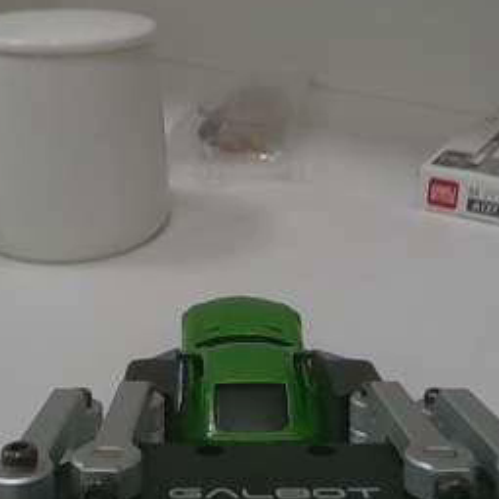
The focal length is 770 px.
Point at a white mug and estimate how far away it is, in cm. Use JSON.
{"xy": [55, 83], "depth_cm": 30.6}
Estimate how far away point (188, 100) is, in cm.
58.2
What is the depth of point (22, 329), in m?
0.285
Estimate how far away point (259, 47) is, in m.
0.637
